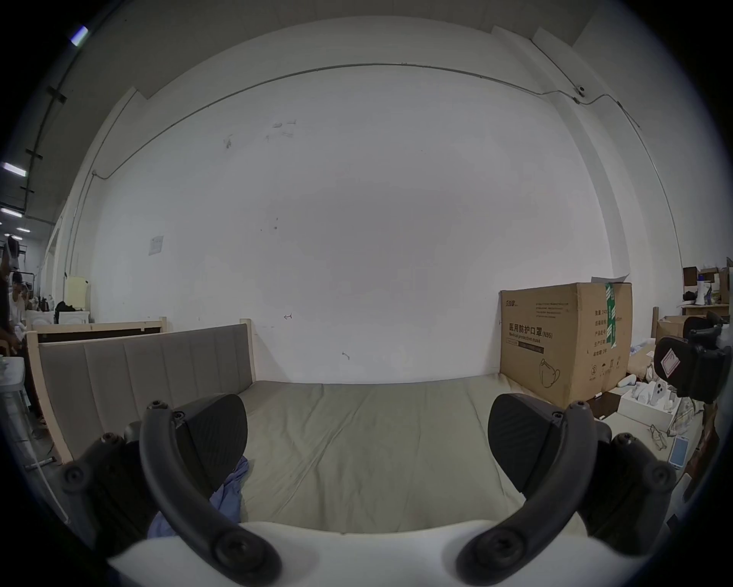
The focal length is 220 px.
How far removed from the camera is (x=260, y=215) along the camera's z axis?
4.077 feet

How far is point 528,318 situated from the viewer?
88.2 centimetres

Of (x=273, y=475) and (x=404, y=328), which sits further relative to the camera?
(x=404, y=328)

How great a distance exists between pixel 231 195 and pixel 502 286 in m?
1.92

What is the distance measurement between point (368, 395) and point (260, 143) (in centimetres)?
187.4

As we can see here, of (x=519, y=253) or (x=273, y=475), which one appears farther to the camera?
(x=519, y=253)

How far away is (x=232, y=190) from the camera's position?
4.147 feet

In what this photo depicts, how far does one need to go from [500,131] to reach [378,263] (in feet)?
5.03

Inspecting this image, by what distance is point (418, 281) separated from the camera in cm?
118.6

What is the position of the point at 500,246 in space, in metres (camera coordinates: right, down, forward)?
(0.834, -0.299, 1.175)

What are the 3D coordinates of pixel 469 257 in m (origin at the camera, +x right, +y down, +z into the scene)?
(0.608, -0.219, 1.181)

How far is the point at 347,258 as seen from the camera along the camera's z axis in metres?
1.21

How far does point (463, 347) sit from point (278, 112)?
88.24 inches

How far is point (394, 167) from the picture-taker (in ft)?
4.02

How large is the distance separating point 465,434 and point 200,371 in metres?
1.05

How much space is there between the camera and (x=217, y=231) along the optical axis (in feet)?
4.11

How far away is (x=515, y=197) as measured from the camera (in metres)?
1.18

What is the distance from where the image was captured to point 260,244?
1.23 meters

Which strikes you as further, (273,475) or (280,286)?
(280,286)

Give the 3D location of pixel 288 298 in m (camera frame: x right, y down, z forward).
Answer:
(-0.455, 0.022, 1.209)

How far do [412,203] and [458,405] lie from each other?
3.610 ft
